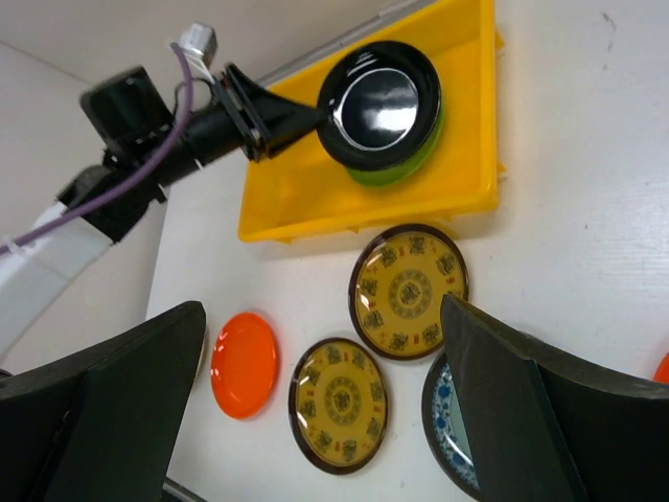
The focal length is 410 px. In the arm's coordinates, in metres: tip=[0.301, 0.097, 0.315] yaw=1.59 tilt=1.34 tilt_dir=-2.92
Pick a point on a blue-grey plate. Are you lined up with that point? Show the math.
Blue-grey plate: at (442, 417)
Where the gripper would land if lowered straight down: (549, 370)
Gap right in the image ~ -0.103 m
Gap up in the image ~ -0.036 m
Image right, in the arm's axes = (cos(yaw), sin(yaw)) = (cos(1.59), sin(1.59)) = (-0.019, 1.000)
Image up, in the arm's axes = (-sin(yaw), cos(yaw)) = (-1.000, -0.019)
Move = gap right * image right + gap up * image up = -0.103 * (-0.019, 1.000) + (-0.036) * (-1.000, -0.019) = (0.038, -0.102) m
Target = tip + move = (0.301, 0.097) + (0.038, -0.102) = (0.339, -0.005) m
Length of the move = sqrt(0.038**2 + (-0.102)**2) = 0.109 m
Lined up (within 0.02 m)? 0.109 >= 0.02, so no
